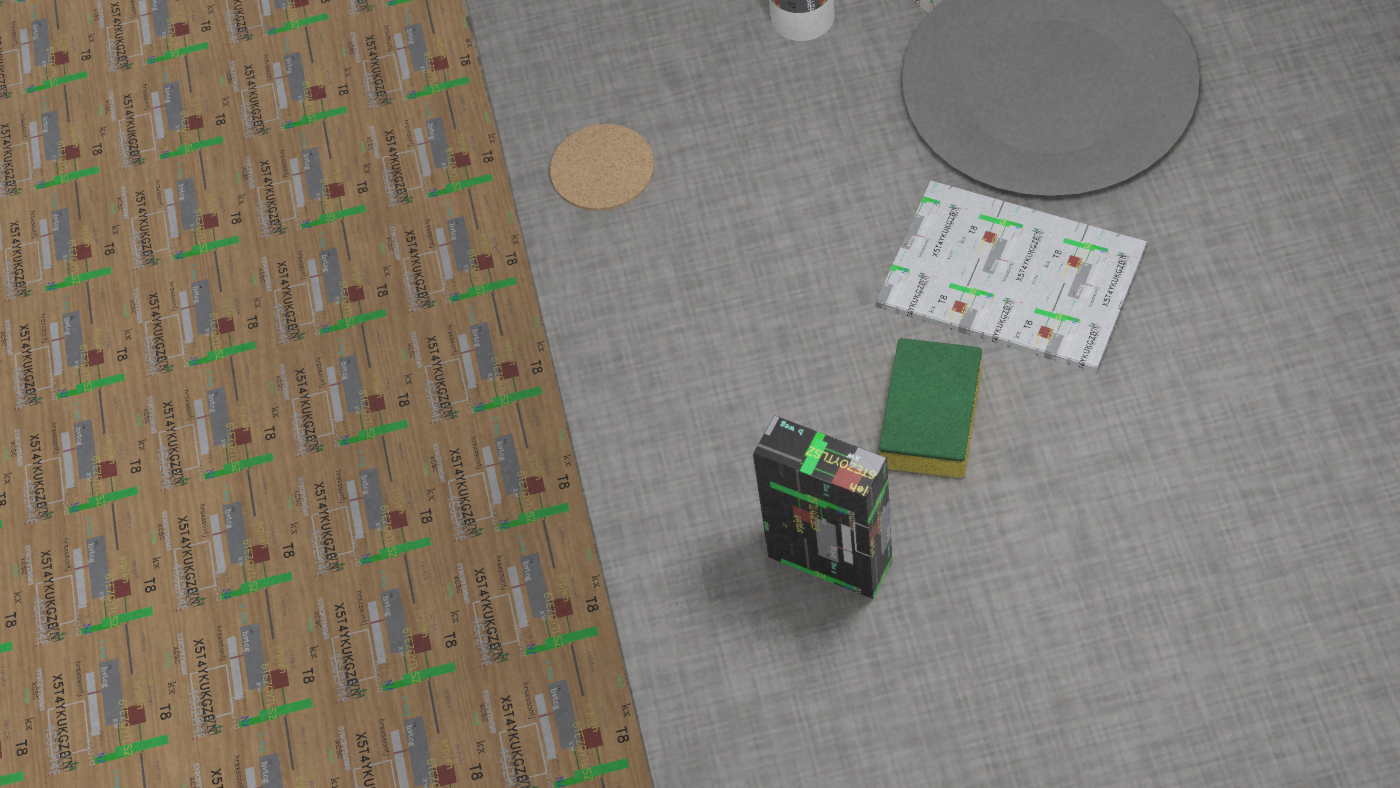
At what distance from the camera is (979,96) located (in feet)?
7.054

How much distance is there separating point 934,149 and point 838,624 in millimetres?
465

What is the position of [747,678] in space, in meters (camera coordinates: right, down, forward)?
(0.038, 0.226, 1.879)

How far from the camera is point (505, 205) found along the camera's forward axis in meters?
3.080

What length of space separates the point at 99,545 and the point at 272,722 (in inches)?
13.32

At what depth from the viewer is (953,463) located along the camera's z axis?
1933 millimetres

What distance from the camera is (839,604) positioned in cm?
190.5

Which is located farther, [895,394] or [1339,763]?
[895,394]

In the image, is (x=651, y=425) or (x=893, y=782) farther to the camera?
(x=651, y=425)

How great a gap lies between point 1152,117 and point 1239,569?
1.469 ft

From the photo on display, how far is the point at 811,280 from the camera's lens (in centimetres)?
206.8

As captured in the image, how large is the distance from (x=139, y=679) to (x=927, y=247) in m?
1.205

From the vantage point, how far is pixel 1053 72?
7.074ft

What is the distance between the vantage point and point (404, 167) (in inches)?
123.15

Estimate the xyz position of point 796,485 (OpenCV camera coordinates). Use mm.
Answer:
(73, 69, 1796)

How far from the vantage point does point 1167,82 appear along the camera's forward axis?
6.983 ft

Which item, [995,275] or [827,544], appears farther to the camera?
[995,275]

